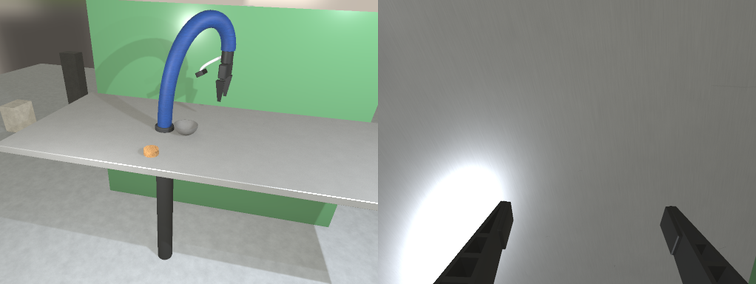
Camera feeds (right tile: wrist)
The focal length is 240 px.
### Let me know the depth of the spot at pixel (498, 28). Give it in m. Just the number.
0.197

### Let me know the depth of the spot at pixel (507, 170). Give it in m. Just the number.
0.266

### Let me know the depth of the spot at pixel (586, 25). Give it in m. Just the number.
0.194

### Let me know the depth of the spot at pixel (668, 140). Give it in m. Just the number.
0.245

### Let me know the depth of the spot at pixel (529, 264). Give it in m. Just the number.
0.348

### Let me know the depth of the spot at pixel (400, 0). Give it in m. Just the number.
0.188

